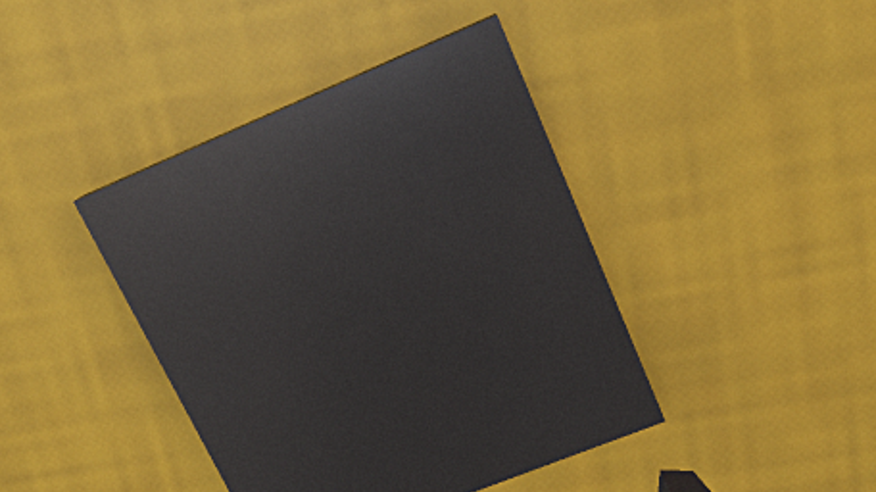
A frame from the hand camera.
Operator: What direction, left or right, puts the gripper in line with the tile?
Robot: right
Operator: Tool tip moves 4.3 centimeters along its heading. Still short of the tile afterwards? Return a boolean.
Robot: true
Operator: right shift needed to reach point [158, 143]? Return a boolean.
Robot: false
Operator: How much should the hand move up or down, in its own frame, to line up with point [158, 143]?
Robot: up 1.7 centimeters
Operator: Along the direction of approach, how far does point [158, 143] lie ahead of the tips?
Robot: 9.4 centimeters
